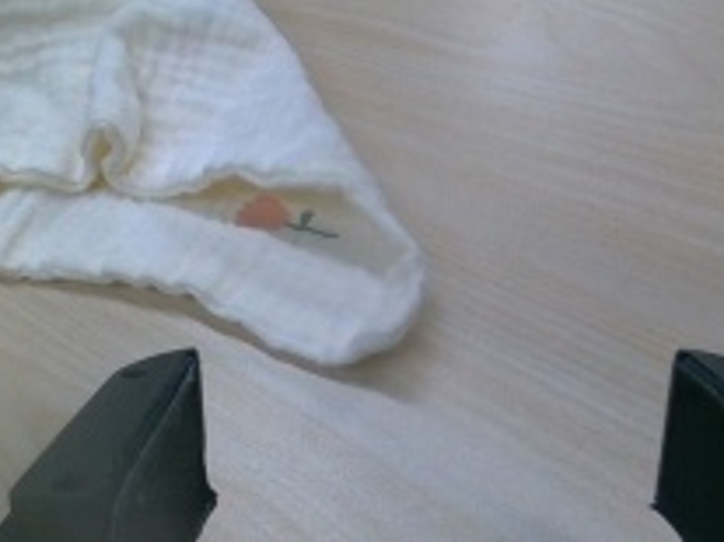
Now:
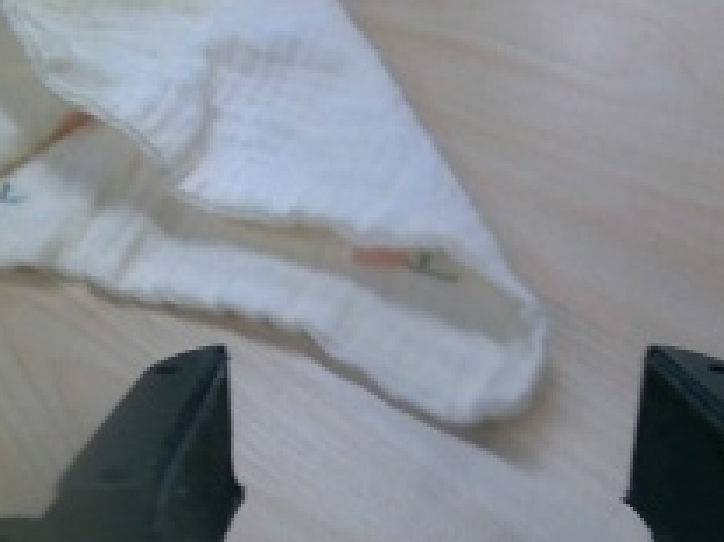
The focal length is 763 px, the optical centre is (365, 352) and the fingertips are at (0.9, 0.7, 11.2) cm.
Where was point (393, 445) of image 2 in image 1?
[275, 396]
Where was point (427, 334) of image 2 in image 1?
[307, 283]
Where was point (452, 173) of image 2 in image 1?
[339, 136]
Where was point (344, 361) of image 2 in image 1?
[225, 317]
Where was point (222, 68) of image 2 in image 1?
[137, 47]
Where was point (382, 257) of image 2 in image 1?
[266, 217]
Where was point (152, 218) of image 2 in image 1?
[41, 197]
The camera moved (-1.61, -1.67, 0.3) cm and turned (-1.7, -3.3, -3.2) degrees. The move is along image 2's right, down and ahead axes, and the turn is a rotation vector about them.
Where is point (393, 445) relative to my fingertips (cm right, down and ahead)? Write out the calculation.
Match in image 1: (275, 396)
Lens distortion: small
Without the rotation = (275, 396) rotated by (1.7, 3.3, 3.2) degrees = (318, 369)
Disparity in y = 369 - 445 = -76 px
Pixels from centre = 369 - 352 = 17 px
Depth = (focal length · move down - pixels from centre · move ahead) / disparity = (763 · (-1.67) - 17 · 0.3) / (-76) = (-1274.21 - 5.1) / (-76) = -1279.31 / (-76) = 16.8 cm
Right of the camera = (x - centre x) · depth / focal length = (393 - 365) · 16.8 / 763 = 0.6 cm
Down from the camera = (y - centre y) · depth / focal length = (445 - 352) · 16.8 / 763 = 2.0 cm
Offset = (right, down, depth) - fingertips = (0.6, 2.0, 16.8) - (0.9, 0.7, 11.2) = (-0.3, 1.3, 5.6) cm
Would the fingertips close on that exact spot? no
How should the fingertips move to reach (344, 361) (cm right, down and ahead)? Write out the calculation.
Match in image 1: (225, 317)
Lens distortion: small
Without the rotation = (225, 317) rotated by (1.7, 3.3, 3.2) degrees = (273, 288)
Disparity in y = 288 - 361 = -73 px
Pixels from centre = 288 - 352 = -64 px
Depth = (focal length · move down - pixels from centre · move ahead) / disparity = (763 · (-1.67) - (-64) · 0.3) / (-73) = (-1274.21 - (-19.2)) / (-73) = -1255.01 / (-73) = 17.2 cm
Right of the camera = (x - centre x) · depth / focal length = (344 - 365) · 17.2 / 763 = -0.5 cm
Down from the camera = (y - centre y) · depth / focal length = (361 - 352) · 17.2 / 763 = 0.2 cm
Offset = (right, down, depth) - fingertips = (-0.5, 0.2, 17.2) - (0.9, 0.7, 11.2) = (-1.4, -0.5, 6.0) cm
Would the fingertips close on that exact spot? no
